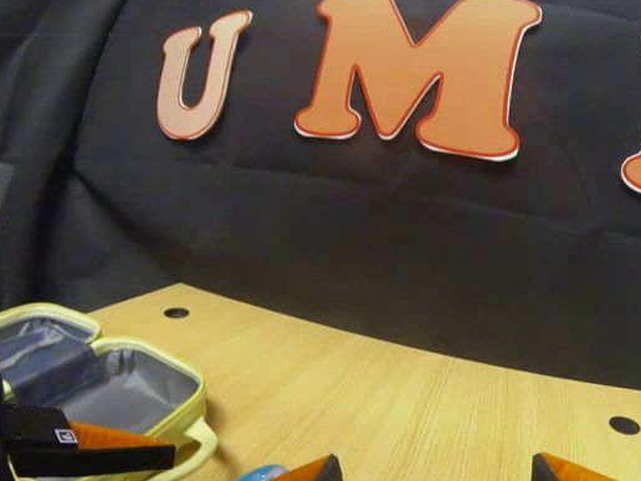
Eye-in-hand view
### How far is pixel <490, 185> from me, looking through this camera? Measure in centimetres.
Around 53.5 centimeters.

### the depth at pixel <206, 209>? Measure in centimetres.
Around 80.0 centimeters.

### Check whether the distance from the camera to pixel <175, 121> exceeds 60 centimeters. Return a boolean.
True

### Tell me the depth offset from pixel <500, 297> to pixel <302, 192>. Measure in centimetres.
Around 12.1 centimeters.

### Depth estimate for pixel <354, 0>, please. Measure in centimetres.
Around 58.7 centimeters.

### Depth estimate for pixel <150, 250>, please. Measure in centimetres.
Around 92.1 centimeters.

### Measure pixel <206, 209> to pixel <490, 185>, straight line. Measure in centimetres.
Around 54.5 centimeters.

### What's the distance between pixel <302, 192> and pixel <500, 297>? Measure in centimetres.
Around 38.3 centimeters.

